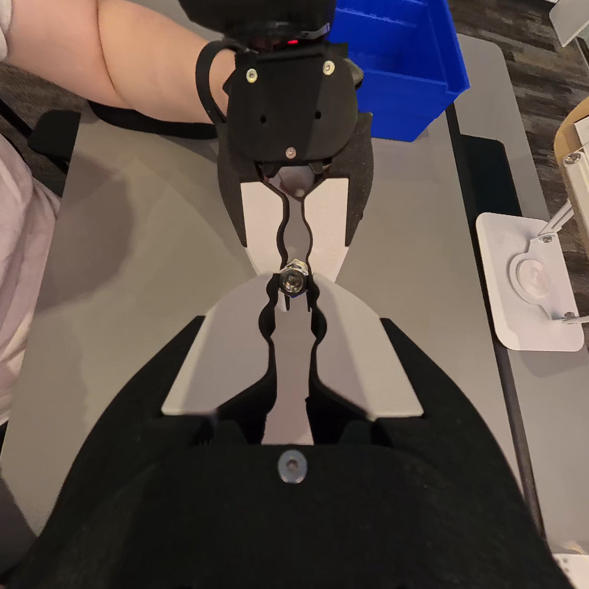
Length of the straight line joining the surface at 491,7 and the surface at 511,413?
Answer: Approximately 328.7 centimetres.
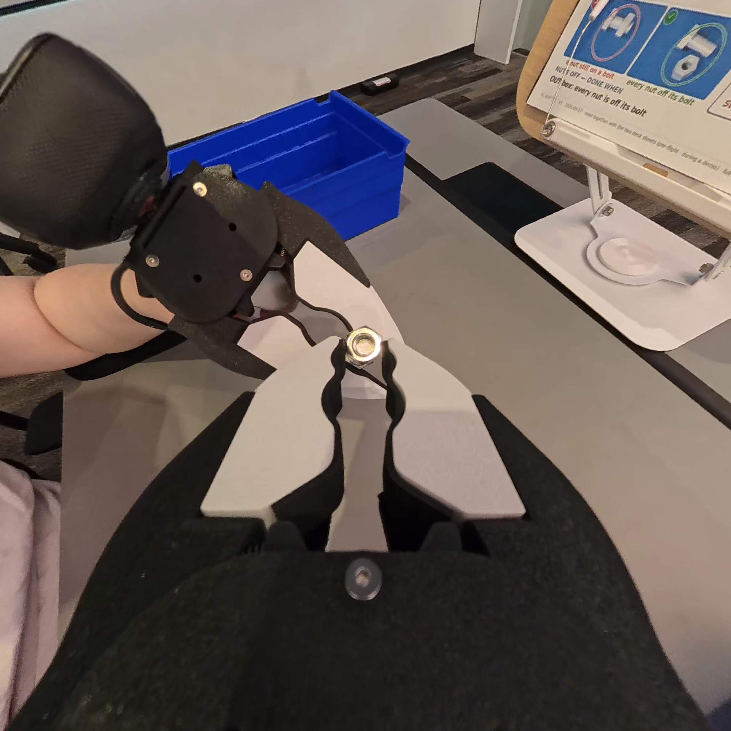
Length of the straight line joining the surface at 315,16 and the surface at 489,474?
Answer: Approximately 312.0 centimetres.
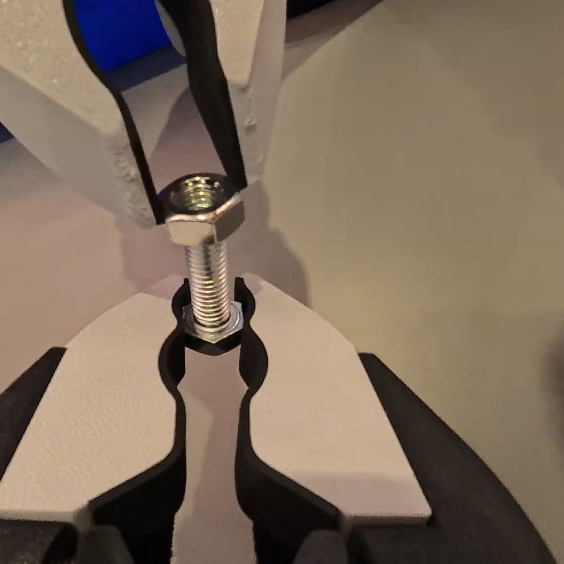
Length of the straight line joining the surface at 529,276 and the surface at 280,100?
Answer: Approximately 18.2 centimetres.
